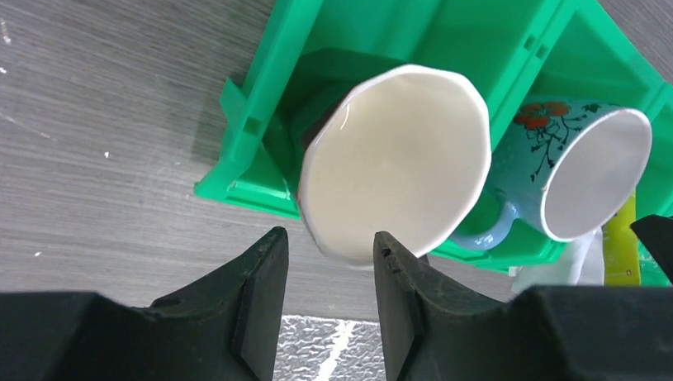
[request] Farther one, pixel (336, 311) or pixel (272, 107)?
A: pixel (336, 311)
B: pixel (272, 107)
[reply] A
[request] Distance of the cream mug at (393, 158) from the lens?
A: 7.9 cm
B: 16.2 cm
[reply] B
[request] What's the as-the-crow-flies distance from the cream mug at (393, 158) to pixel (249, 243)?
A: 13.8 cm
B: 4.8 cm
C: 8.1 cm
[reply] A
[request] distance from camera to pixel (424, 117)?
A: 23.8 cm
B: 14.8 cm
[reply] B
[request] Tell me the distance between the camera and pixel (421, 330).
A: 6.8 cm
B: 1.7 cm
C: 0.8 cm
D: 3.4 cm
[reply] A
[request] What's the depth of pixel (235, 76) in this frame?
A: 20.6 cm
B: 42.7 cm
C: 88.8 cm
D: 9.9 cm
[reply] A
[request] I'm trying to figure out how much farther back pixel (358, 330) is than pixel (249, 243). Any idea?
A: 12.4 cm
B: 8.4 cm
[reply] B
